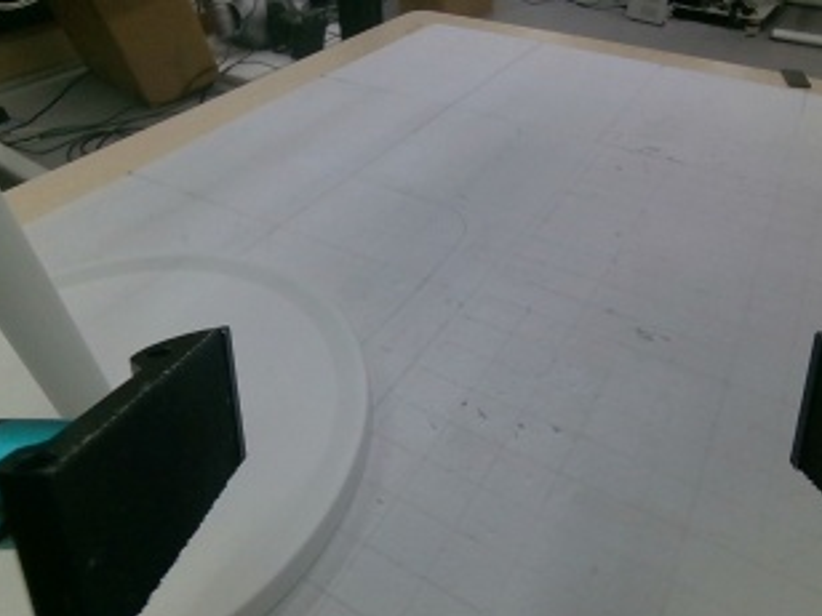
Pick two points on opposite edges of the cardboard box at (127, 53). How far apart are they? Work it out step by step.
True size ≈ 42.1 cm
Opposite edges: (81, 53), (212, 53)
Size in the image = 212 - 81 = 131 px
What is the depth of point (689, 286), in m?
0.306
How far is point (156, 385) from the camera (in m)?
0.074
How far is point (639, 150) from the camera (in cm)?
42.3
